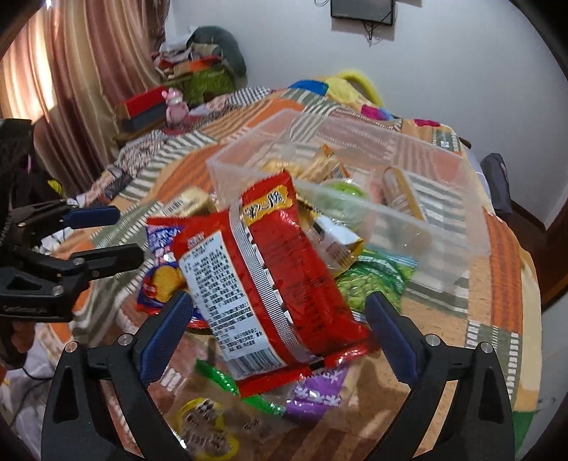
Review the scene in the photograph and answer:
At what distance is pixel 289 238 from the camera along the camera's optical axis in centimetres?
10.3

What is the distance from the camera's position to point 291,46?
1122 mm

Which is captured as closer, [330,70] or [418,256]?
[418,256]

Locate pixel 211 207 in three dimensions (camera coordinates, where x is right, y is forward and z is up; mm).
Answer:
(-69, 221, 29)

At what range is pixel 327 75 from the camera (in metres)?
1.204

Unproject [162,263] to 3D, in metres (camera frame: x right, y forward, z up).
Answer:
(-0.079, 0.136, -0.019)

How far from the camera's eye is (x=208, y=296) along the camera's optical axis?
10.7 centimetres

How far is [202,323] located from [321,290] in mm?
81

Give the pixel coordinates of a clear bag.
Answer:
(206,426)

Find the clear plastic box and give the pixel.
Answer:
(355, 128)

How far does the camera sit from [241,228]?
11.0cm

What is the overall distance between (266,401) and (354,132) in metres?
0.284

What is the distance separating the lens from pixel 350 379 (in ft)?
0.388

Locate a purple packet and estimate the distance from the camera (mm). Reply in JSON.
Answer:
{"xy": [319, 394], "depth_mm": 98}

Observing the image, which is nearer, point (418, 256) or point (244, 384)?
point (244, 384)

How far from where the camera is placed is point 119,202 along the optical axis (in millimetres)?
376

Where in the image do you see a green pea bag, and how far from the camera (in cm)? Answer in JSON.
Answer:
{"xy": [369, 279], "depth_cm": 12.5}

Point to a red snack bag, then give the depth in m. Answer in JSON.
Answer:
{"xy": [269, 277], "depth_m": 0.100}

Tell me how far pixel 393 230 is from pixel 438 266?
5.3 centimetres

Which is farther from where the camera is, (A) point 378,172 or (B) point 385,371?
(A) point 378,172

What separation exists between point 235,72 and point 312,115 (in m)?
1.633

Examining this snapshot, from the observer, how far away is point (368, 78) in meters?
1.089
